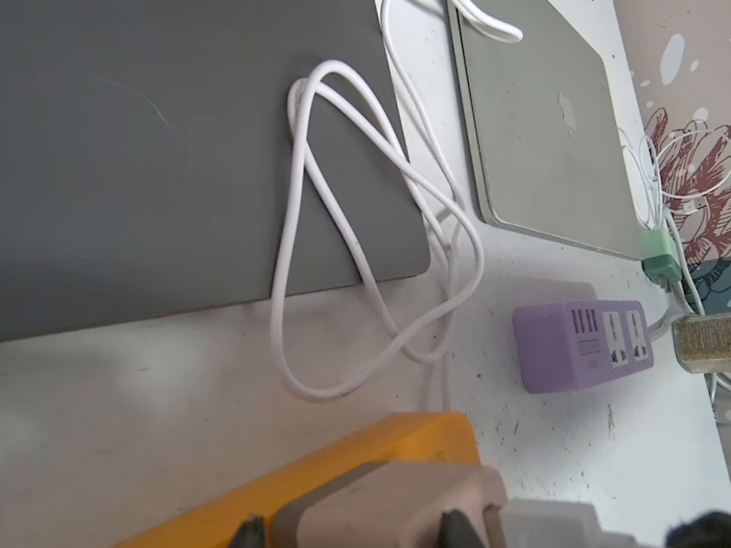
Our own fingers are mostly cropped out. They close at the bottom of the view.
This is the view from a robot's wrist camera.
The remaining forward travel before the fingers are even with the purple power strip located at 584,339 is 17.0 cm.
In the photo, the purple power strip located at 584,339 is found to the right of the gripper.
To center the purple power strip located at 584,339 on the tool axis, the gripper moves 14.0 cm right and 7.6 cm down.
